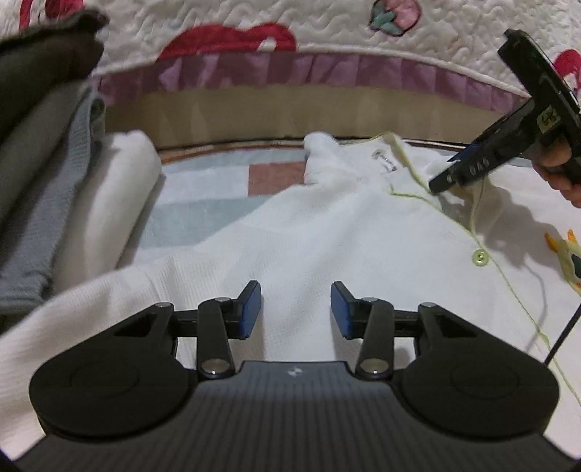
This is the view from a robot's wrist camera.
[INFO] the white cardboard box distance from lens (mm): Not in frame
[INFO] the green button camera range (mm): 195
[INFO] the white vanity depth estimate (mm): Can't see any white vanity
